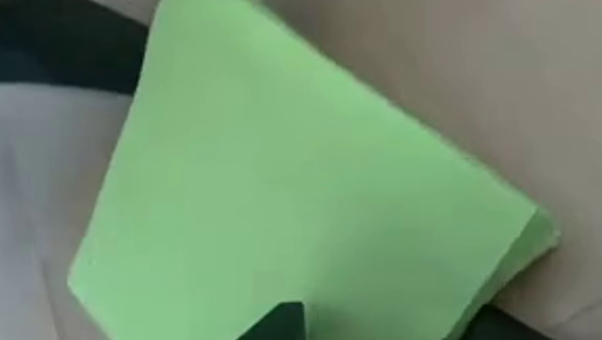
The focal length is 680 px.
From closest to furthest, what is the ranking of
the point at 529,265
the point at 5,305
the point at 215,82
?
1. the point at 529,265
2. the point at 215,82
3. the point at 5,305

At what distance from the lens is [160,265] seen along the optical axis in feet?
0.425

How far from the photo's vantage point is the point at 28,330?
0.169 metres

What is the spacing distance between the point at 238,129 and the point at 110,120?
0.061m

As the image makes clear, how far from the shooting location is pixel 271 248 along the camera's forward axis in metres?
0.113

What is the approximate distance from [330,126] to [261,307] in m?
0.032

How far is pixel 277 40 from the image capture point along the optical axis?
4.47 inches

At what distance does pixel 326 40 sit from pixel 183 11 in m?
0.027

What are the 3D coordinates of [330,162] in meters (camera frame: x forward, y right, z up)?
(0.106, 0.005, 0.001)

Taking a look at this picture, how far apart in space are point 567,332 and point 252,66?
0.065 m

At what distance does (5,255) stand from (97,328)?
0.045m

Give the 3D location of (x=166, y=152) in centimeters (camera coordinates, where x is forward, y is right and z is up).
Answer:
(12.9, -2.5, 0.3)

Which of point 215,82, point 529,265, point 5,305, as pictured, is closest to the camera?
point 529,265

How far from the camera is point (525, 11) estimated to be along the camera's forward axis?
11.0 cm

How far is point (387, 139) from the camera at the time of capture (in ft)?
0.328

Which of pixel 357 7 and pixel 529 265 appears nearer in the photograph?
pixel 529 265

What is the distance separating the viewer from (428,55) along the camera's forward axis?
0.389 feet

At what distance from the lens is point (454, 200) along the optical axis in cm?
9.2

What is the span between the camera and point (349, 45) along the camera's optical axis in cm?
13.0

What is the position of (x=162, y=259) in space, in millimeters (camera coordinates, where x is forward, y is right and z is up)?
(129, -26, -17)

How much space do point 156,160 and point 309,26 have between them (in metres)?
0.040

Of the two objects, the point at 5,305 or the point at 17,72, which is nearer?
the point at 17,72
